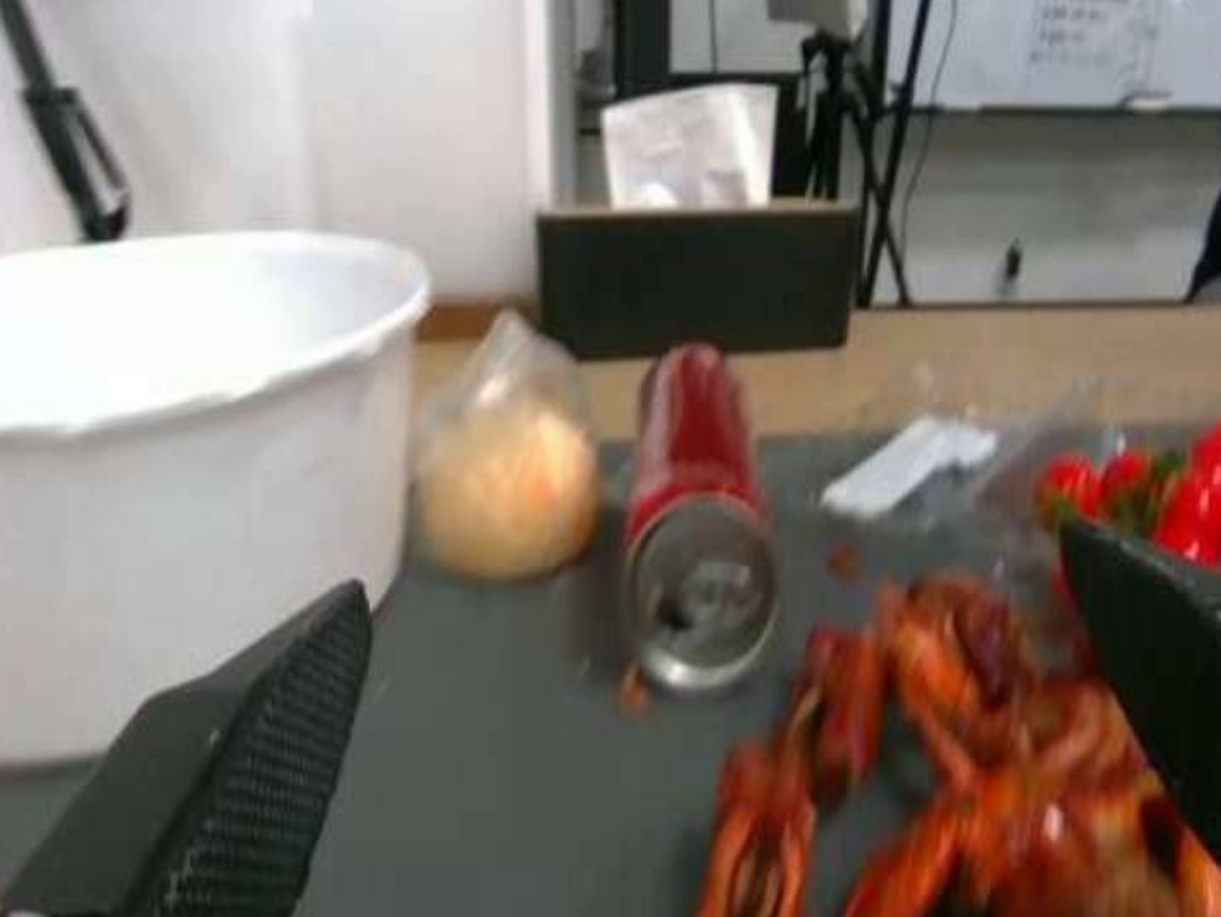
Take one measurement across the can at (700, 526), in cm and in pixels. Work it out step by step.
True span ≈ 13.3 cm
Opposite edges: (700, 344), (700, 693)
Span in the image = 693 - 344 = 349 px
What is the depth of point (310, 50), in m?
0.594
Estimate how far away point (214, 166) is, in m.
0.634
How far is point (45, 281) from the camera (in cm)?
37.0
